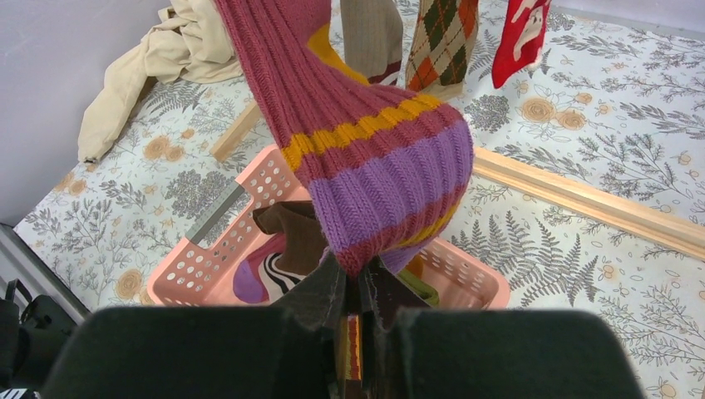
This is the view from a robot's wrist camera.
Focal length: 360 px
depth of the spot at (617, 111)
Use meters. 0.431 meters
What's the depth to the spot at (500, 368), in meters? 0.030 meters
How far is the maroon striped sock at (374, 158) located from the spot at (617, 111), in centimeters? 45.2 centimeters
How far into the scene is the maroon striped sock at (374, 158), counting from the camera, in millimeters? 118 millimeters
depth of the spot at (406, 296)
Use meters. 0.086 meters
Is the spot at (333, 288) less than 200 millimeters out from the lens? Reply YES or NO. YES
